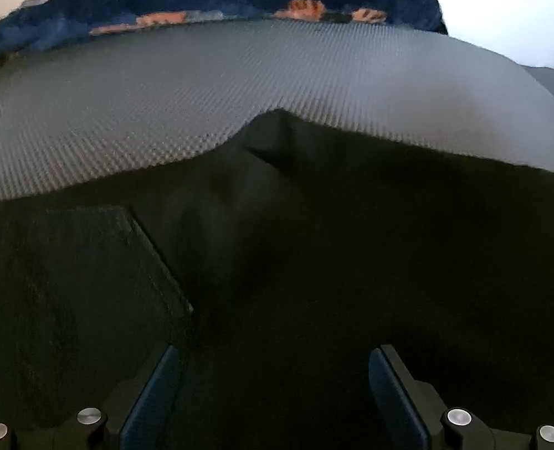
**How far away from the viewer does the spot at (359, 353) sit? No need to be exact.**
Approx. 0.14 m

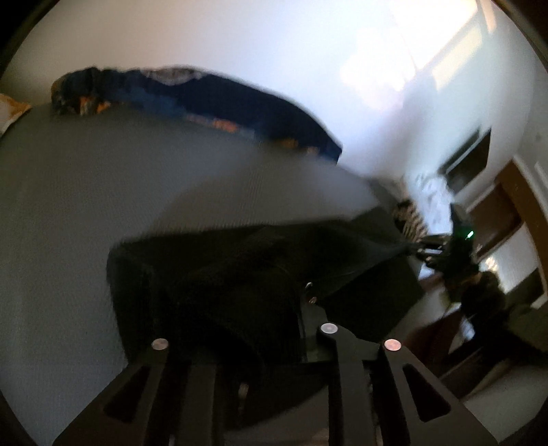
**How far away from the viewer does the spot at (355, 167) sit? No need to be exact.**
Approx. 0.89 m

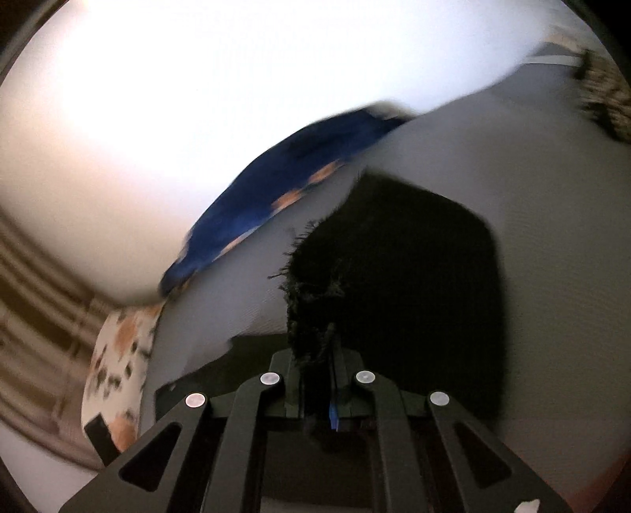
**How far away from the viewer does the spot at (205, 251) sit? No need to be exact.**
Approx. 0.59 m

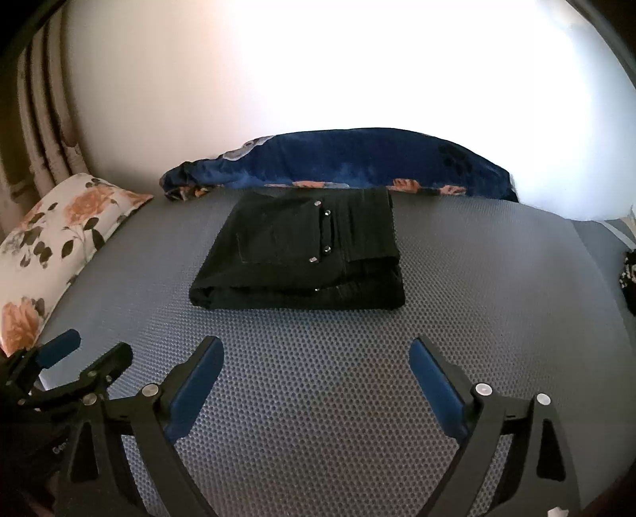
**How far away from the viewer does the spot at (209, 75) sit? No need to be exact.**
Approx. 0.40 m

